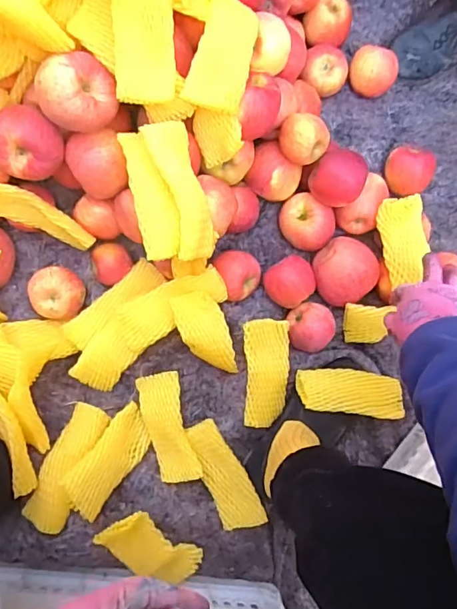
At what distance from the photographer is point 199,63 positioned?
511 mm

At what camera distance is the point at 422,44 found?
2.434 feet

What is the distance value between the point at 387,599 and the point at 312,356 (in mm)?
338

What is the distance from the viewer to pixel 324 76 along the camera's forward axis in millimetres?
694

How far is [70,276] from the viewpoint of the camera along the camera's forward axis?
25.43 inches

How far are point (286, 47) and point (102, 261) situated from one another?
355 mm

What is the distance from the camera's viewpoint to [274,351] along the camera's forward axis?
2.153 feet

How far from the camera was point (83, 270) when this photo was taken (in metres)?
0.68

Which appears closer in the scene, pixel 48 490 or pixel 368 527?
pixel 368 527

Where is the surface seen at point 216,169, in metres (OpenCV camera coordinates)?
(-0.015, -0.171, 0.611)

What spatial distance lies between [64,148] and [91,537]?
0.48 m

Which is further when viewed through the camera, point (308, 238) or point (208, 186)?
point (308, 238)

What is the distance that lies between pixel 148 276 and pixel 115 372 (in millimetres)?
139

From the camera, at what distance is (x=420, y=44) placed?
2.440 feet

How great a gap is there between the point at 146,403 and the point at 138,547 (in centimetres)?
17.8

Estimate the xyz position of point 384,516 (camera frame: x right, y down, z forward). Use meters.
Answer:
(0.144, 0.196, 0.447)

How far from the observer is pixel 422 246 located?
663 mm

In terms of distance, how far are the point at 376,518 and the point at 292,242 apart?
0.37 m

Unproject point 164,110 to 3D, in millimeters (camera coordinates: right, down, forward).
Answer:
(-73, -220, 548)

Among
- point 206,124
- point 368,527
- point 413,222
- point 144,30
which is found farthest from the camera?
point 413,222

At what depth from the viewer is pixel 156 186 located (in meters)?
0.52

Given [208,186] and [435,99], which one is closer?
[208,186]

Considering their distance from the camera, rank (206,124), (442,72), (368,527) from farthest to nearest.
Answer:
(442,72) > (206,124) > (368,527)
